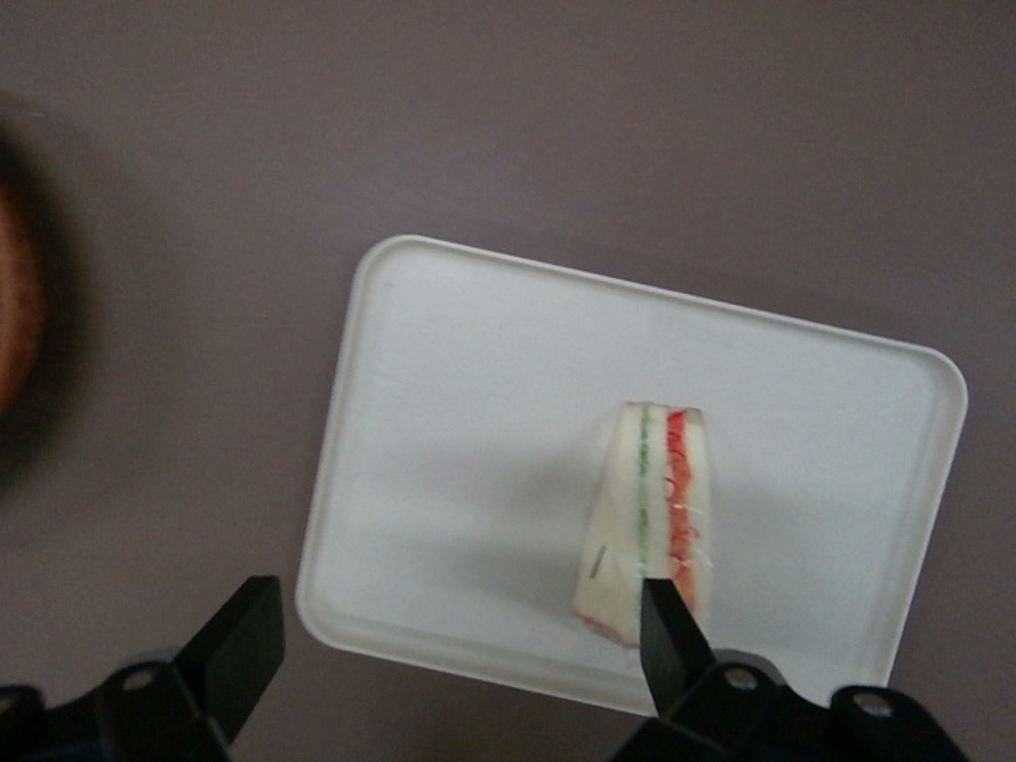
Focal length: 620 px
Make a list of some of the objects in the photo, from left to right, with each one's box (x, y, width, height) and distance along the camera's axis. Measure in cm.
1. brown round object: [0, 186, 44, 228]; 33.8 cm
2. white rectangular tray: [297, 237, 670, 476]; 38.5 cm
3. wrapped sandwich: [573, 403, 138, 243]; 35.1 cm

